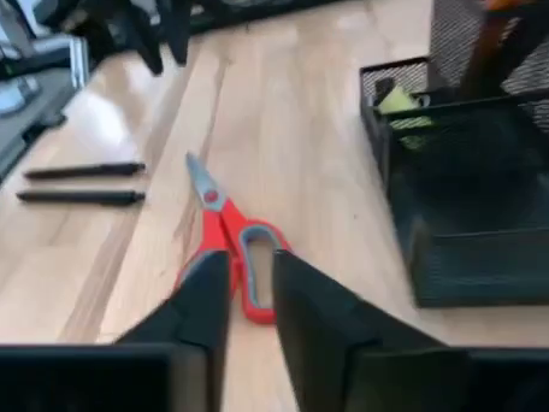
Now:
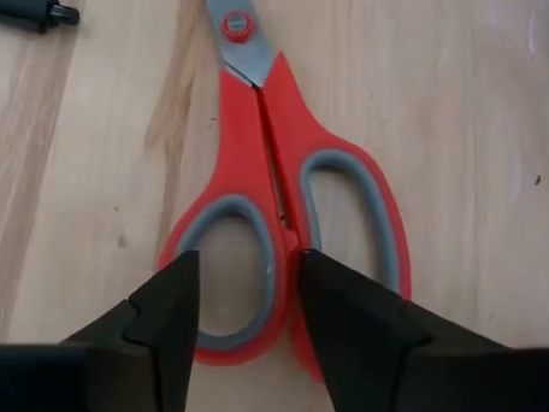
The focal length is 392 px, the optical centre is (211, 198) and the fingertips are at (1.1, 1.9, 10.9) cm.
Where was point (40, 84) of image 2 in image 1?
[125, 225]
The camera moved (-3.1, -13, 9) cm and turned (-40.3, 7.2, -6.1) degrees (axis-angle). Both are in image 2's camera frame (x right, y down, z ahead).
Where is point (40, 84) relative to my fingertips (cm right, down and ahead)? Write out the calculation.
In image 1: (125, 225)
Lens distortion: small
With the camera's turn undone = (125, 225) rotated by (40.3, -7.2, 6.1) degrees = (55, -114)
Disparity in y = -114 - 84 = -198 px
Pixels from centre = -114 - 198 = -312 px
Depth = (focal length * move down - pixels from centre * move ahead) / disparity = (392 * (-13) - (-312) * 9) / (-198) = (-5096 - (-2808)) / (-198) = -2288 / (-198) = 11.6 cm
Right of the camera = (x - centre x) * depth / focal length = (40 - 211) * 11.6 / 392 = -5.1 cm
Down from the camera = (y - centre y) * depth / focal length = (84 - 198) * 11.6 / 392 = -3.4 cm
From the fingertips = (right, down, depth) - fingertips = (-5.1, -3.4, 11.6) - (1.1, 1.9, 10.9) = (-6.2, -5.3, 0.7) cm
Would closing now pinch that exact spot? no
